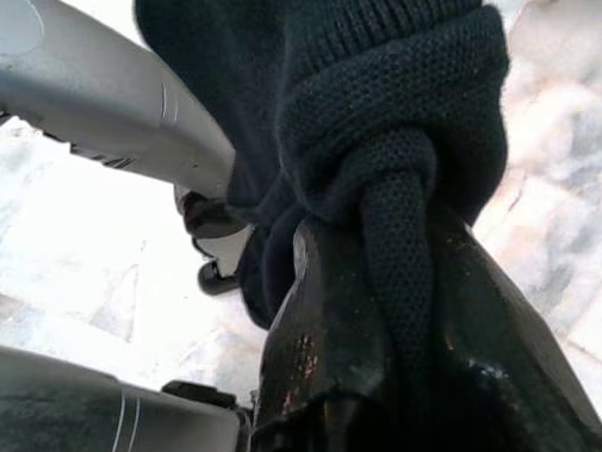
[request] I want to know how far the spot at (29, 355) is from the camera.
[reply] 10.7 inches
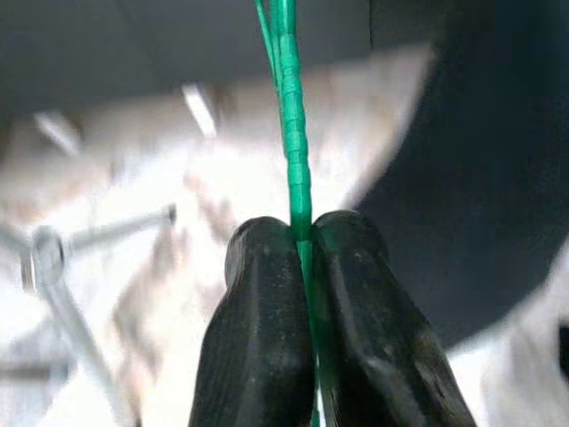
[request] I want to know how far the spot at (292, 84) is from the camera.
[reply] 3.7 inches
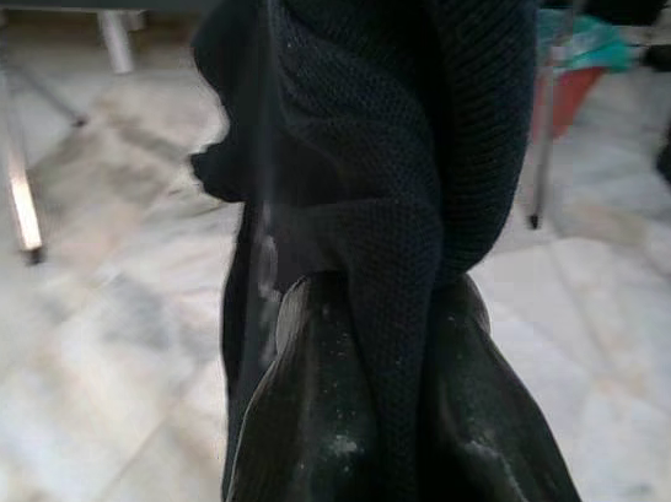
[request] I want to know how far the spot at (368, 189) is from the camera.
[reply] 2.6 inches
